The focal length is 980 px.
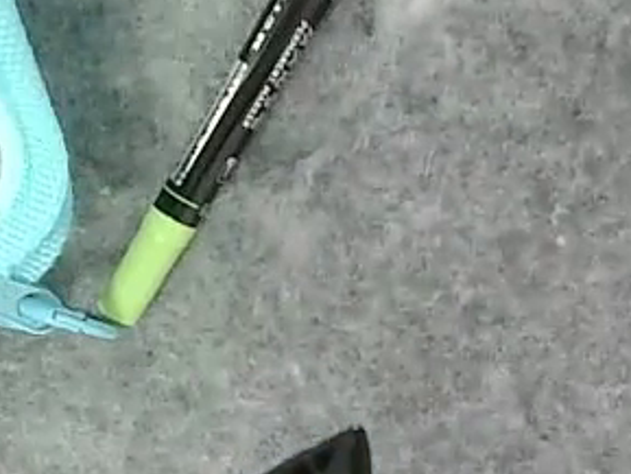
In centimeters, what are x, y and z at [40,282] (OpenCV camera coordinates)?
(-5.8, 1.0, 21.8)

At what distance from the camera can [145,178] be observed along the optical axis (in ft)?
0.702

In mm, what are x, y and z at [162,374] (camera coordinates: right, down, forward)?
(-33, 30, 220)

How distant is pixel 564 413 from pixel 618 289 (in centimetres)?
3.1

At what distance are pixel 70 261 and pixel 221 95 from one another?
4.9cm

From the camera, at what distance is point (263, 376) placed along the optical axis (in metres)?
0.218

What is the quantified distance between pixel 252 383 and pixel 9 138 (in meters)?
0.070

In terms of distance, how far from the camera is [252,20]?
208 mm

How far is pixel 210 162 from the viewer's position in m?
0.207

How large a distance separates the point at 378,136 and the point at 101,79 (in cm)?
5.8

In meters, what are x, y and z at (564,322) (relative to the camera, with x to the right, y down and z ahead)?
(0.055, 0.019, 0.211)

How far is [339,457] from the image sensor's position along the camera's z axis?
122 millimetres

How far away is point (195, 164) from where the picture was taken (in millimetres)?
207

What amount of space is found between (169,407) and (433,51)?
0.315 feet

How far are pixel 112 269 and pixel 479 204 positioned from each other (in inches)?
3.13

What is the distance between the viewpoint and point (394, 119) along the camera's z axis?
20.8 cm

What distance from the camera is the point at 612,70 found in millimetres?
203

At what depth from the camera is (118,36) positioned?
21.1cm
